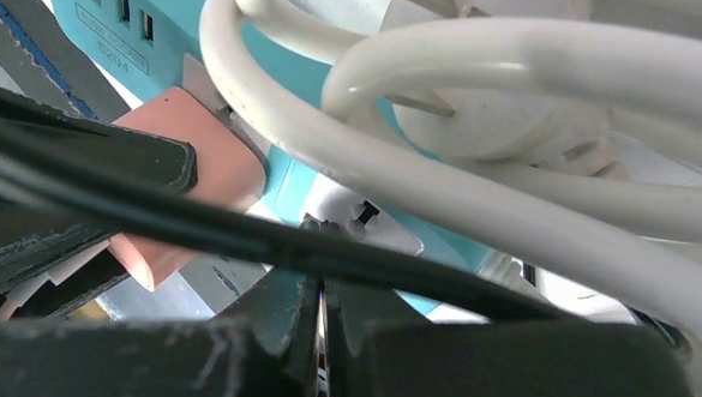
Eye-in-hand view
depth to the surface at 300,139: 6.5 cm
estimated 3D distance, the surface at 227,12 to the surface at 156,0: 7.1 cm
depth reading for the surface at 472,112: 7.6 cm
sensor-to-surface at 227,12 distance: 7.7 cm
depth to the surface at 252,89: 6.8 cm
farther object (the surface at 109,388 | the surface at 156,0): The surface at 156,0
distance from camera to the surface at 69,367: 3.2 cm
